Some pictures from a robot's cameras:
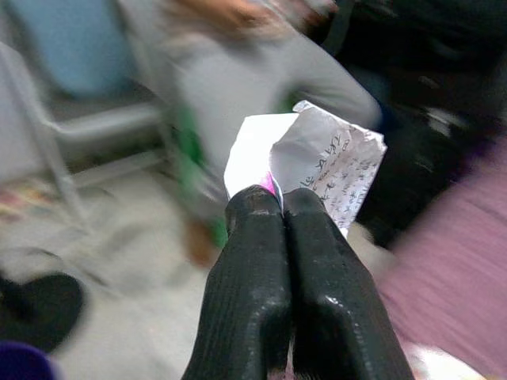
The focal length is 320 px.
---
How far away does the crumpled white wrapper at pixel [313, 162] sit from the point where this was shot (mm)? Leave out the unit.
122
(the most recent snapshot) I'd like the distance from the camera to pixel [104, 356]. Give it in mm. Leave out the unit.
814
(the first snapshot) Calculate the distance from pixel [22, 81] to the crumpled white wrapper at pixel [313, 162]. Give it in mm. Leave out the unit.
1189
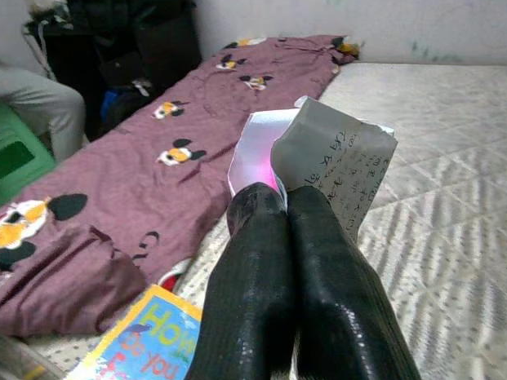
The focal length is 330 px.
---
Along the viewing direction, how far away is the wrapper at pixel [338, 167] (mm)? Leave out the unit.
123
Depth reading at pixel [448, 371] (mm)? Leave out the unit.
409
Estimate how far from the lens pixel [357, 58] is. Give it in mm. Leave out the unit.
1274
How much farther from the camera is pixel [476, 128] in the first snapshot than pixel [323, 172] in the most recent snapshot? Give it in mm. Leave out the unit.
798
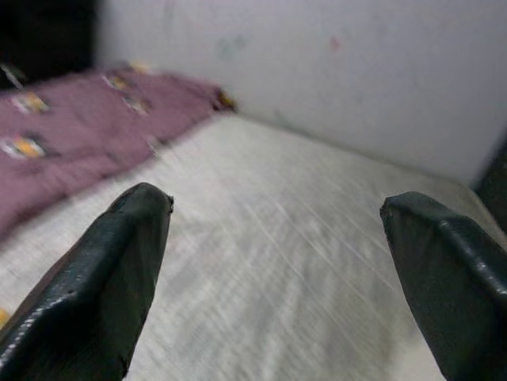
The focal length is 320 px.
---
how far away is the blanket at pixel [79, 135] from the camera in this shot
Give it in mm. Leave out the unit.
942
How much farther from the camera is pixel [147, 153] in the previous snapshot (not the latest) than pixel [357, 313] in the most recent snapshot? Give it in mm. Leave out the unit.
318
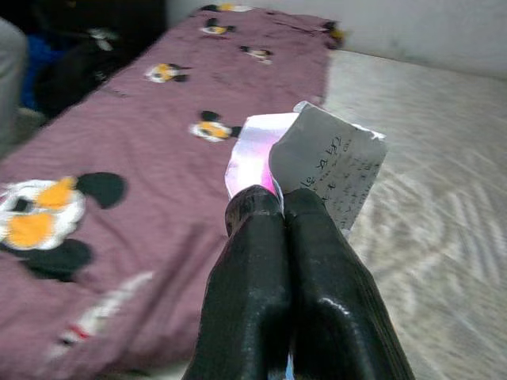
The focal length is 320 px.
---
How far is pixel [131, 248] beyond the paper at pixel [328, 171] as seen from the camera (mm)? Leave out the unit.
354
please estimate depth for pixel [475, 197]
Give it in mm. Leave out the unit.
696
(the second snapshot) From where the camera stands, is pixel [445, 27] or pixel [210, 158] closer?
pixel [210, 158]
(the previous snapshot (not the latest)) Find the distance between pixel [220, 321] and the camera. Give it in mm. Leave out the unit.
529
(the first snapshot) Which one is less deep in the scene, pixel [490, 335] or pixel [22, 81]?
pixel [490, 335]
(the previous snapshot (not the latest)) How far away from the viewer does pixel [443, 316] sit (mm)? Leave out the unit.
73
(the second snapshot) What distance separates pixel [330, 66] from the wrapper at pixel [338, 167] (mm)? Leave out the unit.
1192
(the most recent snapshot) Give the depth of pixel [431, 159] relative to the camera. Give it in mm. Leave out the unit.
789
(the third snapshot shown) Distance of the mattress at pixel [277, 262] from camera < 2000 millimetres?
yes
